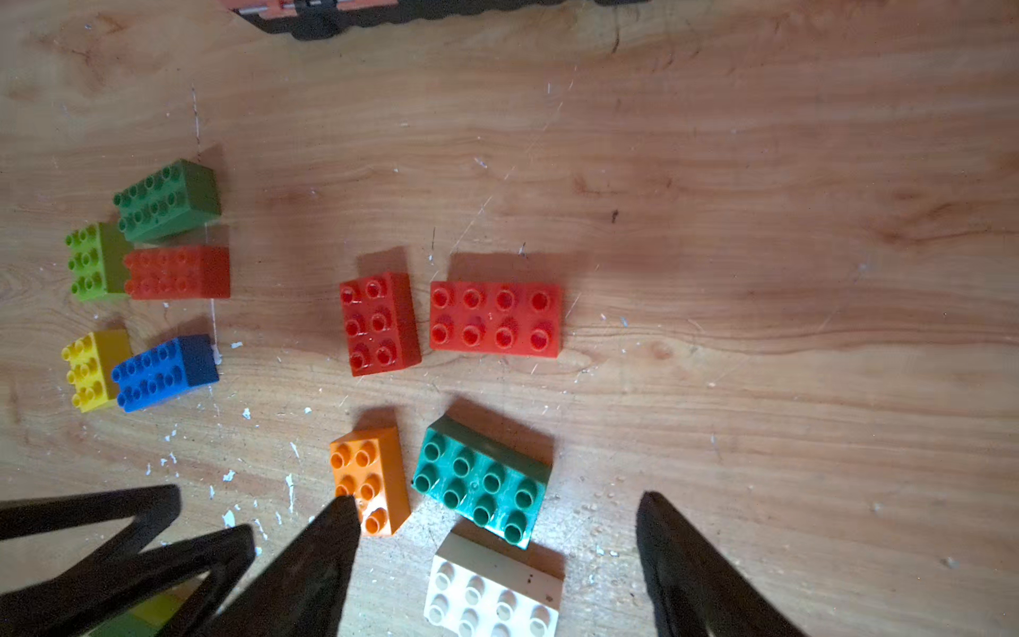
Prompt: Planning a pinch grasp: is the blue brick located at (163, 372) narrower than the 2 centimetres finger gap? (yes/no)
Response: no

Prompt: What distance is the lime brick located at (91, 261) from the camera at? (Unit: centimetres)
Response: approximately 25.0 centimetres

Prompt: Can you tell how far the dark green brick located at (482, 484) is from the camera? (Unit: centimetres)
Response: approximately 16.7 centimetres

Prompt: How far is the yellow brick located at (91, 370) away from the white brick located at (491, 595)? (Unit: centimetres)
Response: approximately 31.7 centimetres

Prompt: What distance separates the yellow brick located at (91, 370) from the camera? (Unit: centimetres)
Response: approximately 25.8 centimetres

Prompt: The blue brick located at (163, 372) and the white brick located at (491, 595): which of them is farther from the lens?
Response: the blue brick

